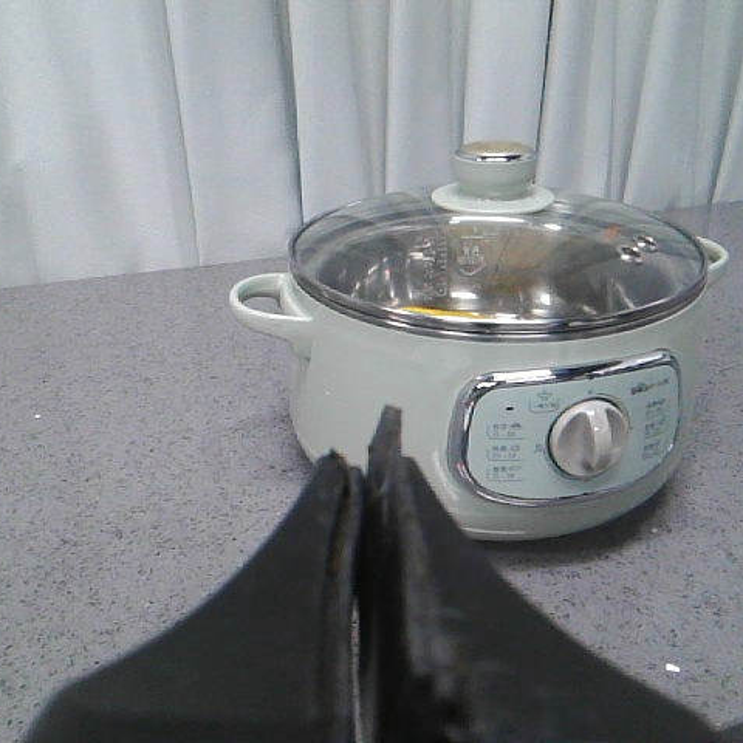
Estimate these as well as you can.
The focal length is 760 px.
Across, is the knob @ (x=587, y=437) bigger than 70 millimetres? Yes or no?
no
